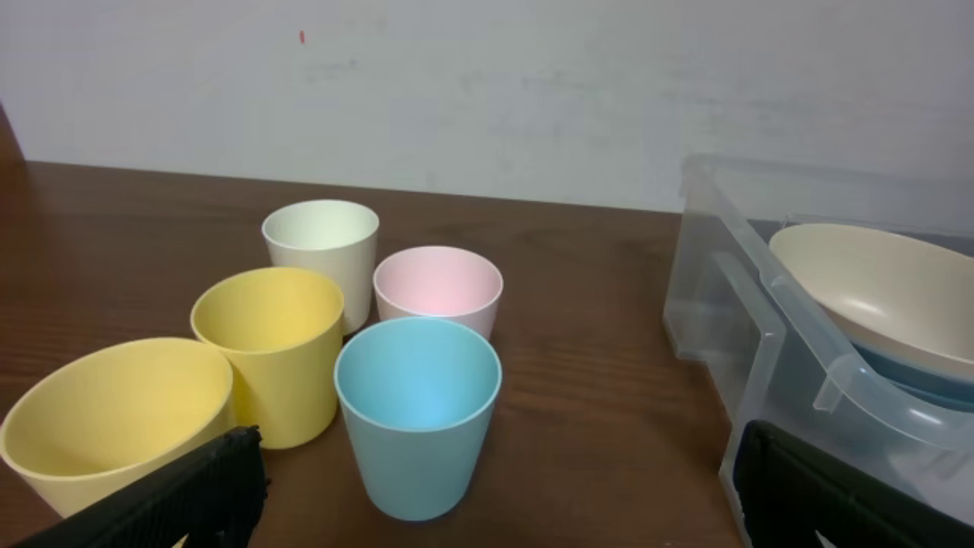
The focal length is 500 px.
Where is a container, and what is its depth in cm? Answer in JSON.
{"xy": [918, 436], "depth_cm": 15.7}
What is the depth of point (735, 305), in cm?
29.0
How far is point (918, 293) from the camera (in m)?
0.362
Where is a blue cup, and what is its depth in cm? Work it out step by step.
Pixel: (417, 367)
Edges: (378, 508), (435, 318)
Span in the image = sqrt((435 - 378)**2 + (508 - 318)**2) = 198 px
Actual span ~ 10.0 cm
Distance from the camera = focal length * actual span / span in the image = 500 * 10.0 / 198 = 25.3 cm
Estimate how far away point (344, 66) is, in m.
0.539
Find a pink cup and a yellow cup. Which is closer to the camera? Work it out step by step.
Pink cup: at (434, 280), depth ~ 33.4 cm
Yellow cup: at (265, 317), depth ~ 29.6 cm
Compare the depths: 29.6 < 33.4
Closer: yellow cup
